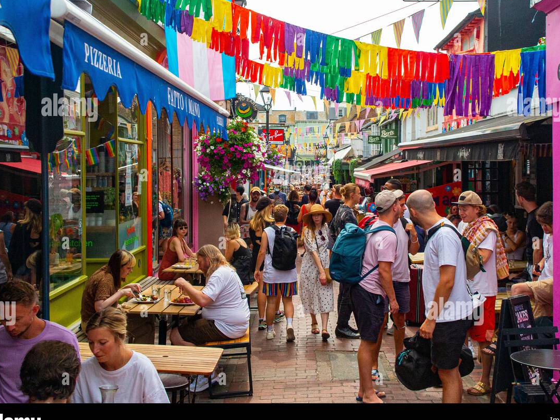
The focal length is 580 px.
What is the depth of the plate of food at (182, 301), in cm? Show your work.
Opposite edges: (170, 301), (193, 301)
Physical size ≈ 23.8 cm
Apparent size = 193 − 170 = 23 px
Distance from the camera = focal length × physical size / apparent size = 580 × 23.8 / 23 = 600.2 cm
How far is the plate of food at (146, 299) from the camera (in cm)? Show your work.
Opposite edges: (131, 298), (159, 300)
Physical size ≈ 29.8 cm
Apparent size = √((159 − 131)² + (300 − 298)²) = 28 px
Distance from the camera = focal length × physical size / apparent size = 580 × 29.8 / 28 = 617.3 cm
